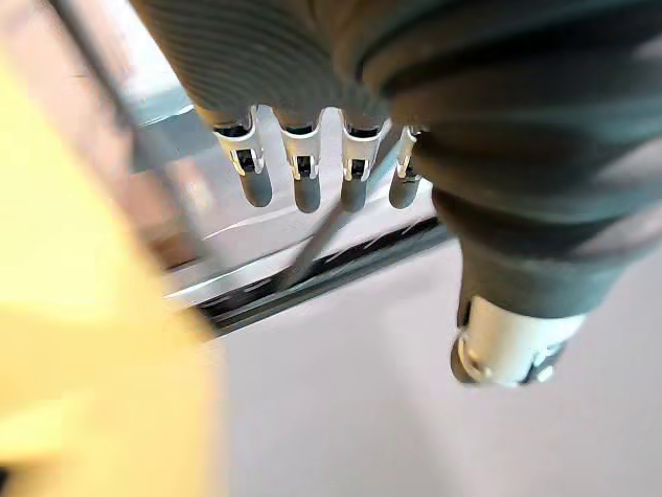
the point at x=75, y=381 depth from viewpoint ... 0.177 m
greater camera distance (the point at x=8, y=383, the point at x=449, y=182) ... the point at x=8, y=383
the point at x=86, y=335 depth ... 0.195 m
